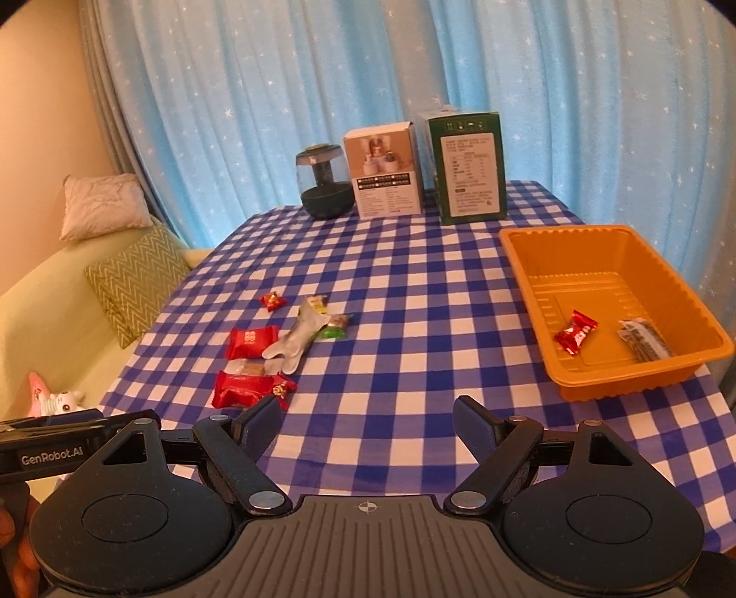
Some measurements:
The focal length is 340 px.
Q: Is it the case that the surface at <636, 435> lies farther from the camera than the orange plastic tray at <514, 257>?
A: no
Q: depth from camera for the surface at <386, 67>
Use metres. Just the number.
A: 0.791
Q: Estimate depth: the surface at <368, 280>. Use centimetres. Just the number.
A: 51.4
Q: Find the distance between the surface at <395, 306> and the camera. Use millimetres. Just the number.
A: 454
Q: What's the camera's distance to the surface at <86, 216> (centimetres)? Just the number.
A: 102.9
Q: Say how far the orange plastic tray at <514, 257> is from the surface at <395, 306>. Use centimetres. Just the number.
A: 16.8
